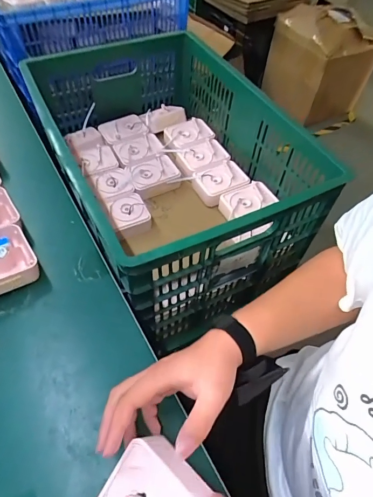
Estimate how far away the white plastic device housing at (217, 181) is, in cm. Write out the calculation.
Edge pixels: (199, 197), (240, 168)
Physical span ≈ 12.9 cm
Span in pixels = √((240 - 199)² + (197 - 168)²) = 50 px
Focal length ≈ 340 px
Depth = focal length · physical span / span in pixels = 340 · 12.9 / 50 = 87.7 cm
